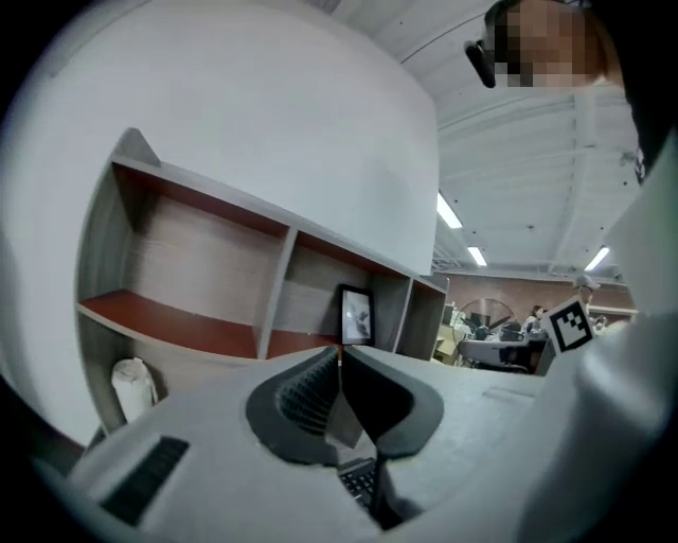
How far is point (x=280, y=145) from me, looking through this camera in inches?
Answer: 12.7 inches
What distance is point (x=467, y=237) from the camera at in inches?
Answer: 122.3 inches
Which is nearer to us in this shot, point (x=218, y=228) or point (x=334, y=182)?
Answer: point (x=218, y=228)
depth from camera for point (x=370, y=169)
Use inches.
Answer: 18.9 inches
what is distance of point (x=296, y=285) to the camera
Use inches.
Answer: 14.4 inches
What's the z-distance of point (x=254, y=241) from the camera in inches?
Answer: 12.2 inches
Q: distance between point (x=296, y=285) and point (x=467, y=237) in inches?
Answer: 165.3 inches
